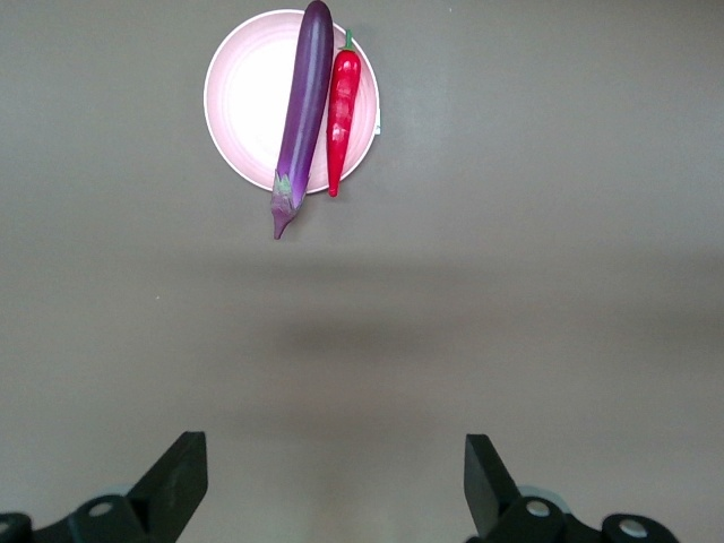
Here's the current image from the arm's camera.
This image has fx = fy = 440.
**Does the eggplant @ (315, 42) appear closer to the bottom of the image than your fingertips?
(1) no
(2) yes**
1

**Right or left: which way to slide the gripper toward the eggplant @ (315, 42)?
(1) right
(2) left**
2

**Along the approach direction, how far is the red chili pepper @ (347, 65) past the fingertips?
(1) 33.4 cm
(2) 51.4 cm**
1

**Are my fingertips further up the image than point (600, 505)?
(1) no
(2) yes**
2

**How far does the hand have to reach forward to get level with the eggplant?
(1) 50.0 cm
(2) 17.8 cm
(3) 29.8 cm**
3

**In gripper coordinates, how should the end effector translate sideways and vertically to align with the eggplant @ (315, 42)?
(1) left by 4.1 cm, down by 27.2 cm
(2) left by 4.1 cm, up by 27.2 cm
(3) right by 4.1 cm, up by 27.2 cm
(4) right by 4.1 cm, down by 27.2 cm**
2

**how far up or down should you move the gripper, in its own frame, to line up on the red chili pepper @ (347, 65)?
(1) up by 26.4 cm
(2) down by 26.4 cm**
1

